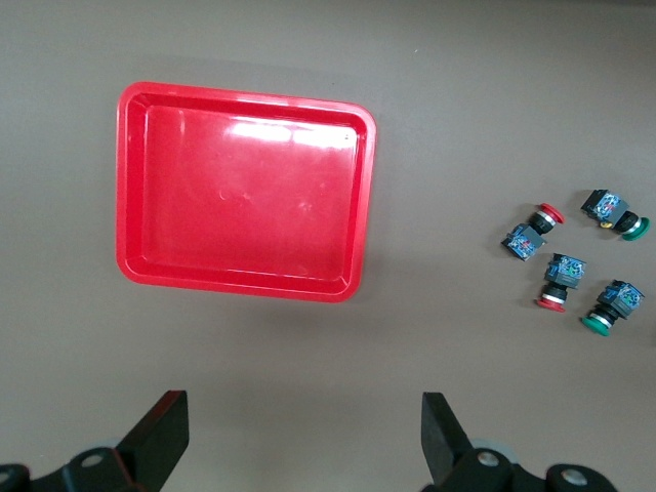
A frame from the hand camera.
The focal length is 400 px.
Operator: From the camera, how far is pixel (x=366, y=420)?
A. 46.2in
B. 24.0in
C. 12.4in
Robot: B
Operator: camera to pixel (x=325, y=335) distance pls
A. 47.8in
B. 23.1in
C. 98.9in
Robot: B
Operator: What's the distance from my viewpoint to pixel (x=25, y=400)?
A. 95.9in
B. 37.8in
C. 60.2in
D. 23.7in
Robot: D
Operator: Is the camera more than 41in away from pixel (x=37, y=330)?
A. Yes
B. No
Robot: B
Operator: Estimate, in the real 3D scene, the distance from pixel (x=325, y=335) to pixel (x=370, y=285).
A. 2.0in
B. 3.9in
Robot: B
